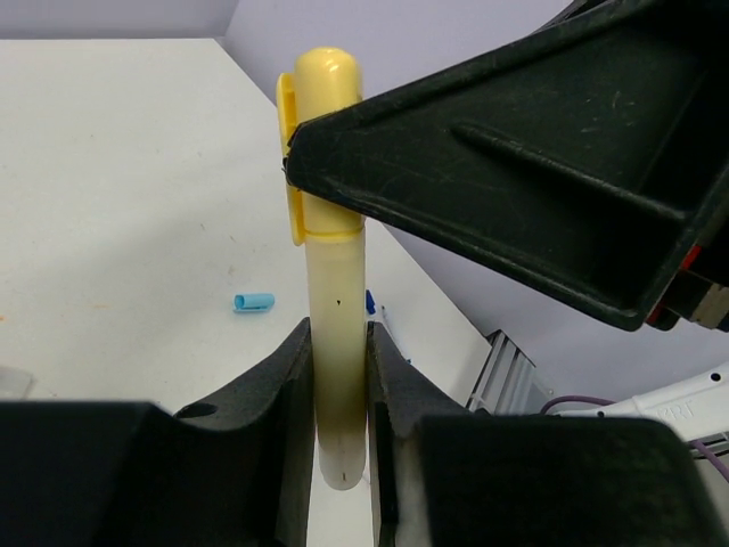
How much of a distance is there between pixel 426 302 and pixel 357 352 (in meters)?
0.60

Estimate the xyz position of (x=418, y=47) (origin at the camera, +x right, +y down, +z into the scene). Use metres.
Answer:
(0.080, -0.328, 0.635)

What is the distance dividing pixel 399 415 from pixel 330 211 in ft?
0.16

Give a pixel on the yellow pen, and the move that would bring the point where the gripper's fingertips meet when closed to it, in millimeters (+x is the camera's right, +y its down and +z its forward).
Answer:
(338, 343), offset (0, -1, -36)

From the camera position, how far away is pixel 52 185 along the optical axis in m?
0.43

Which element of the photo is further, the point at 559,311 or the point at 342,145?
the point at 559,311

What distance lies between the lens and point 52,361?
1.166 ft

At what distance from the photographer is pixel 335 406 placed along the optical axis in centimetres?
12.0

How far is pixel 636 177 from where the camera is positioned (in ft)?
0.30

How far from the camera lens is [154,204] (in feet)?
1.62

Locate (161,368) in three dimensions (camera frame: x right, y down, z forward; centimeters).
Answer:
(-18.4, 8.4, 40.4)

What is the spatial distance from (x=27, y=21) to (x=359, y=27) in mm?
415

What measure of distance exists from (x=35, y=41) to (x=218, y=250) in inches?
12.75

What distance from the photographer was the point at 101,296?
40.6 cm

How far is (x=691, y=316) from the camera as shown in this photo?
0.09 meters

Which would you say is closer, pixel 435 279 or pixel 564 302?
pixel 564 302

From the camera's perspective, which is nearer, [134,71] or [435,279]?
[134,71]

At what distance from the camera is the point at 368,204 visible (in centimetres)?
9.4
